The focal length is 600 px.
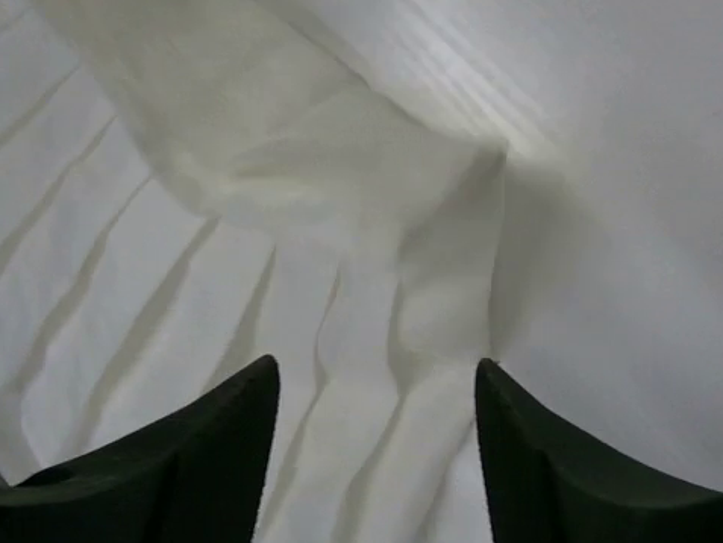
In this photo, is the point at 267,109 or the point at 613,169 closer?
the point at 613,169

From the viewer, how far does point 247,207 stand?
329mm

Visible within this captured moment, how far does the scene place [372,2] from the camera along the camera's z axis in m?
0.290

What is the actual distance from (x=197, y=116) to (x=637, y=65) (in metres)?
0.224

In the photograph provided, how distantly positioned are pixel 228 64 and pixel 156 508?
286 millimetres

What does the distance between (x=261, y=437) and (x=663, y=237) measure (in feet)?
0.670

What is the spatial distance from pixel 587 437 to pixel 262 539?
1.037ft

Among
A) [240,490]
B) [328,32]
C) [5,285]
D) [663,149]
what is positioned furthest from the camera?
[5,285]

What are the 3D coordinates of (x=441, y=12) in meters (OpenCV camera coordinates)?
(0.038, -0.120, 0.278)

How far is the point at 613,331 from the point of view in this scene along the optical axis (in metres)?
0.267

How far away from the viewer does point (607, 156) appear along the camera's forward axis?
0.259 metres

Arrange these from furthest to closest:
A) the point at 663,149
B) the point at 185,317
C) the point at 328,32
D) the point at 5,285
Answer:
the point at 5,285, the point at 185,317, the point at 328,32, the point at 663,149

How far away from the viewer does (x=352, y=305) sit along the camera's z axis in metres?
0.314

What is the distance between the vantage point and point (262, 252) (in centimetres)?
33.0

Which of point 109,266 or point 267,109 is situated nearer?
point 267,109

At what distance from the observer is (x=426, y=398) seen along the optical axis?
0.305 meters

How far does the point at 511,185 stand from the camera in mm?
277

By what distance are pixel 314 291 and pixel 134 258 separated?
12.0cm

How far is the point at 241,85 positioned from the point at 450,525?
25.8cm

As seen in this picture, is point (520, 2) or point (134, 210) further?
point (134, 210)

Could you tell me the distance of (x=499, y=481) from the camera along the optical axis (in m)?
0.111

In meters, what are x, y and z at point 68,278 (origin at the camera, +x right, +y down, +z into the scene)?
(-0.185, 0.005, 0.387)

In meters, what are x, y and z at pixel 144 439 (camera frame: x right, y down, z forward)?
(-0.034, 0.026, 0.094)
